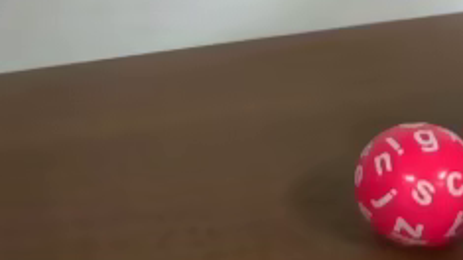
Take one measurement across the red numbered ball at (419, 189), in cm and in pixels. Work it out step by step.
Actual size ≈ 6.3 cm
Endpoints: (419, 123), (419, 245)
Apparent size = 245 − 123 = 122 px
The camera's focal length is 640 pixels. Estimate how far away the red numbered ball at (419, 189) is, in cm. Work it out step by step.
Distance from the camera = focal length × actual size ÷ apparent size = 640 × 6.3 ÷ 122 = 33.0 cm
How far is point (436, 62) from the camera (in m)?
0.523
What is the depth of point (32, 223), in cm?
41.7
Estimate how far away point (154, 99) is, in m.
0.544
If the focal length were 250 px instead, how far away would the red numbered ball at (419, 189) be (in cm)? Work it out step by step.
Distance from the camera = focal length × actual size ÷ apparent size = 250 × 6.3 ÷ 122 = 12.9 cm
